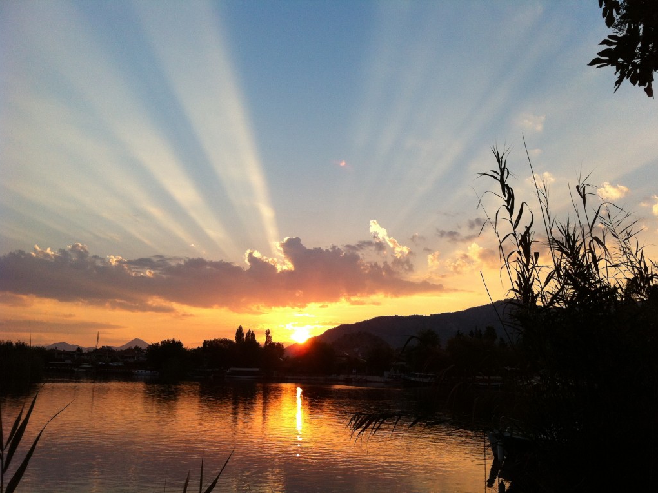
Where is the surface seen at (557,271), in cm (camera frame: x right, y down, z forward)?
(301, 33, 667)

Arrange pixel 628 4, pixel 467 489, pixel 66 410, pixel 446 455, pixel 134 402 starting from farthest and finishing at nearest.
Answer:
pixel 134 402
pixel 66 410
pixel 446 455
pixel 467 489
pixel 628 4

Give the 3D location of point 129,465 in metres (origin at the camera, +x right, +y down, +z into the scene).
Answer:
(-12.06, 13.29, 30.63)

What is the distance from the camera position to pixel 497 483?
3022 centimetres

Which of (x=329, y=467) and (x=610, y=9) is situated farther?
(x=329, y=467)

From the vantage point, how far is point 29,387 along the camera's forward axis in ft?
261

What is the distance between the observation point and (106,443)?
37.6 meters

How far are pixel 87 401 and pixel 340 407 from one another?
110 feet

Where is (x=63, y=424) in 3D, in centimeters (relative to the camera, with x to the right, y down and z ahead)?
(-2422, 1623, 4610)

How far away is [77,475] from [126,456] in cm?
566

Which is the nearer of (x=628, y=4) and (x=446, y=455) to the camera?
(x=628, y=4)

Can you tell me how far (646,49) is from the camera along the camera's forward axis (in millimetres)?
6561

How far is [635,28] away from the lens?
647cm

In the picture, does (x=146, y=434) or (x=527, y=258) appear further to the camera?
(x=146, y=434)

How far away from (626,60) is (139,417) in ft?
183

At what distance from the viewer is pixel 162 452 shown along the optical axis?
35.1m

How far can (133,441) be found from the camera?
128 feet

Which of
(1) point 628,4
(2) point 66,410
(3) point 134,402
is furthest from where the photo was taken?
(3) point 134,402

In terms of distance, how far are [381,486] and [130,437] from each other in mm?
22810

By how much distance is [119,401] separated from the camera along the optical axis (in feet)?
225

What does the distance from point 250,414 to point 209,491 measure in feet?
197

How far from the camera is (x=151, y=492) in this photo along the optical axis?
25.0 m

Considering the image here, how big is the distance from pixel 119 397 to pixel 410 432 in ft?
157
